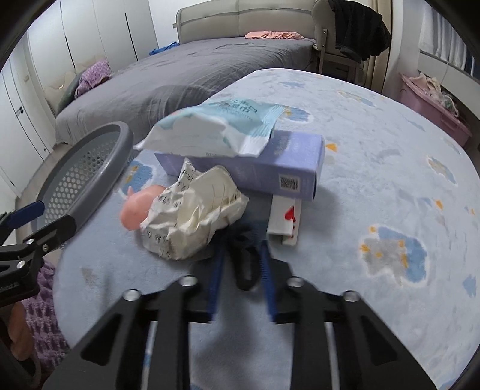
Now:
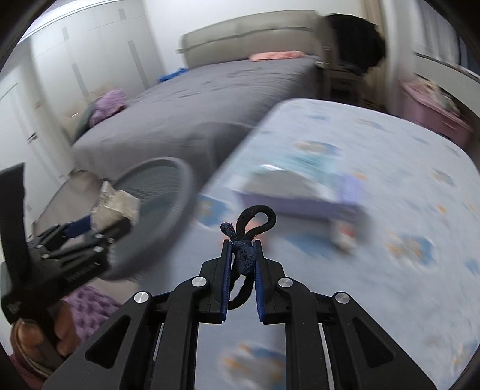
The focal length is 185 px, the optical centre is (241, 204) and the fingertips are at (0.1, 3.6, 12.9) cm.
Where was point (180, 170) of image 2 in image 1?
[120, 134]
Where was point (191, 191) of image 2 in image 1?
[119, 157]
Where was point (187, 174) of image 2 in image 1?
[122, 138]
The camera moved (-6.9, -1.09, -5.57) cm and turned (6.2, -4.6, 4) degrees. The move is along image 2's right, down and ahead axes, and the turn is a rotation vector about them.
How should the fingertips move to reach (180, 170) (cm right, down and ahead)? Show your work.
Same point in image 1: (120, 134)
Lens distortion: too large to triangulate
Depth by eye ≈ 30.9 cm
Right of the camera ≈ -10.7 cm
Down from the camera ≈ -6.1 cm
Offset = (right, down, depth) - fingertips = (-10.7, -6.1, 30.9) - (0.1, 3.6, 12.9) = (-10.8, -9.7, 18.0) cm
Would the fingertips close on that exact spot? no
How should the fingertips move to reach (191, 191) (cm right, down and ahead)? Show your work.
Same point in image 1: (119, 157)
Lens distortion: too large to triangulate
Depth by eye ≈ 26.7 cm
Right of the camera ≈ -7.4 cm
Down from the camera ≈ -1.9 cm
Offset = (right, down, depth) - fingertips = (-7.4, -1.9, 26.7) - (0.1, 3.6, 12.9) = (-7.5, -5.5, 13.8) cm
Would the fingertips close on that exact spot? no
